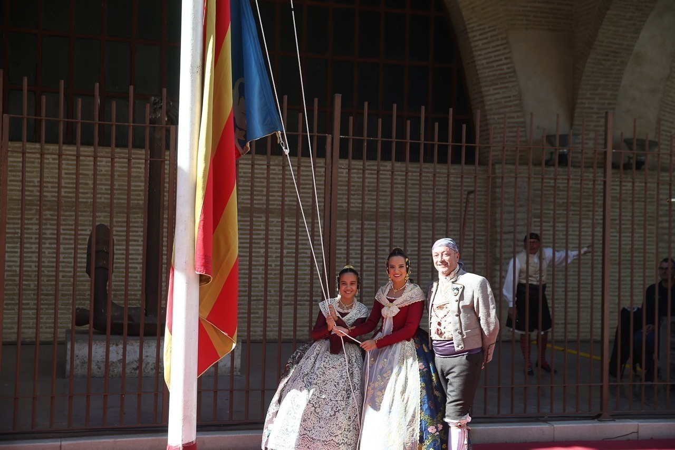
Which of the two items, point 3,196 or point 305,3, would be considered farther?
point 305,3

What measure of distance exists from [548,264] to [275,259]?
4.48 metres

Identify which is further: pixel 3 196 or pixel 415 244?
pixel 415 244

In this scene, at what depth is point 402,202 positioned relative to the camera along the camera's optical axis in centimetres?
1207

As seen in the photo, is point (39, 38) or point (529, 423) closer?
point (529, 423)

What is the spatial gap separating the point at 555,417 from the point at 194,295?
3837mm

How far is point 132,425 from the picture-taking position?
5.29m

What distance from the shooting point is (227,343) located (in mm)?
4016

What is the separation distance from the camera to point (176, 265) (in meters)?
3.50

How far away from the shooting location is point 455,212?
39.6 feet

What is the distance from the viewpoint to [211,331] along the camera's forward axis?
3.98 m

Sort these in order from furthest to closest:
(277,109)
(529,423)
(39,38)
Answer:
(39,38) → (529,423) → (277,109)

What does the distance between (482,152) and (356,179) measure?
2260 millimetres

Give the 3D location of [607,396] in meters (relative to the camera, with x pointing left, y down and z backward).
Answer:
(-2.30, 1.46, -6.11)

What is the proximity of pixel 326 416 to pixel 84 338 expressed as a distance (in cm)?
407

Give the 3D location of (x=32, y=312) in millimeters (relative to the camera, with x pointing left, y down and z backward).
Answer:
(4485, 1289, -10539)

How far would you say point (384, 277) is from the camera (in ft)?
38.1

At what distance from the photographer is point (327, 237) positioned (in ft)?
18.5

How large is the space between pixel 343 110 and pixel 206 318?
8341 mm

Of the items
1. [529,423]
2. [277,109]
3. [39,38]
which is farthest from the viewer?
[39,38]

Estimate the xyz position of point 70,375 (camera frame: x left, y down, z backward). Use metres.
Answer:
(1.87, 1.05, -5.02)

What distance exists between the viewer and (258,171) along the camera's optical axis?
36.8ft

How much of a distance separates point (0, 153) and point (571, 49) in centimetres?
930
